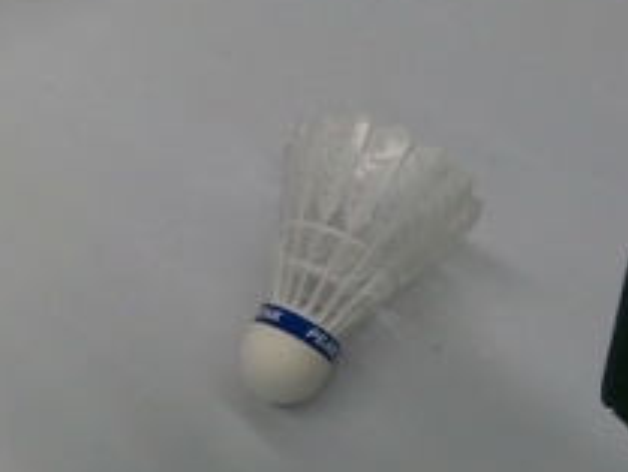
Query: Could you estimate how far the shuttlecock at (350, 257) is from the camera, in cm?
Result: Roughly 18.4 centimetres
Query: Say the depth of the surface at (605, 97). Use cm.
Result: Roughly 28.2 centimetres
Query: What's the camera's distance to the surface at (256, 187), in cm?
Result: Roughly 23.7 centimetres
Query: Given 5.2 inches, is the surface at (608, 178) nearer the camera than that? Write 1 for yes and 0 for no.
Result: 0
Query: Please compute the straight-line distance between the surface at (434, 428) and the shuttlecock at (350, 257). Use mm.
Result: Roughly 53 millimetres
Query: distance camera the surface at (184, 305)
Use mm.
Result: Roughly 206 millimetres
